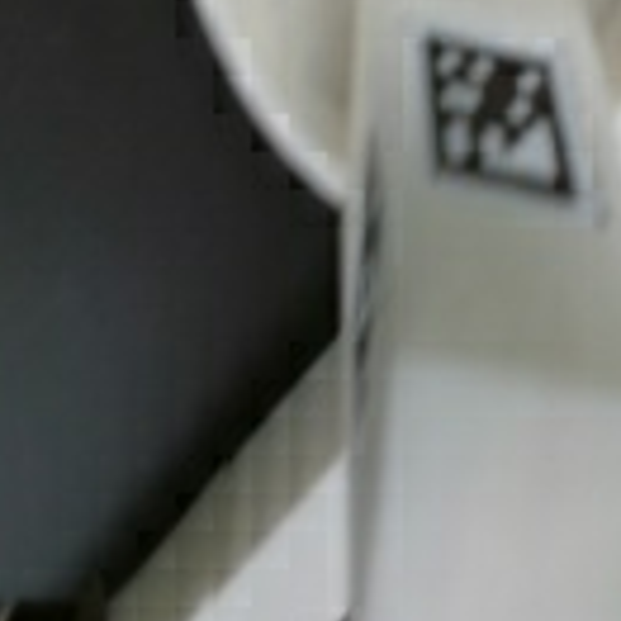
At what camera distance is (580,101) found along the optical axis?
0.108 meters

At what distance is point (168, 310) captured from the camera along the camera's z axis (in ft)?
0.601

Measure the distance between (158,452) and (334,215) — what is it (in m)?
0.058

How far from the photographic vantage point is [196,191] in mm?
175

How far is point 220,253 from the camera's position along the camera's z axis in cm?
17.9

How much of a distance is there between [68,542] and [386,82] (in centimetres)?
13.1

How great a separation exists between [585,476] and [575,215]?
0.068ft

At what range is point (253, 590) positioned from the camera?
0.166 metres

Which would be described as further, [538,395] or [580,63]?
[580,63]

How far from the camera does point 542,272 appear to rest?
3.59 inches

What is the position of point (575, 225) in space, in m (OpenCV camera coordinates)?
(0.035, -0.006, 0.096)

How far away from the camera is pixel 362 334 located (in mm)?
106

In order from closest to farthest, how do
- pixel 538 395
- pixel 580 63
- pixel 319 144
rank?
1. pixel 538 395
2. pixel 580 63
3. pixel 319 144

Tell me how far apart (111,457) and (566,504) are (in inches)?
5.27

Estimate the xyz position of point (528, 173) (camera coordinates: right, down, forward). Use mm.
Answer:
(30, -11, 100)

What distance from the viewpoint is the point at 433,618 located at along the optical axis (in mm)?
93

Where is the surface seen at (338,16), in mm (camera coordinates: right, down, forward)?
(6, -36, 160)

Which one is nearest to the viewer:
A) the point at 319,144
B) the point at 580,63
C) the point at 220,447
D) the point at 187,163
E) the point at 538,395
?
the point at 538,395

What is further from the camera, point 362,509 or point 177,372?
point 177,372

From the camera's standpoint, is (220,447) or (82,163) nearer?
(82,163)

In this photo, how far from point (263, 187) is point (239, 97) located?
13 millimetres

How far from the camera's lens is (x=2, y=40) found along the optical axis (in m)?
0.166

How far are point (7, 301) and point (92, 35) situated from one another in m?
0.044
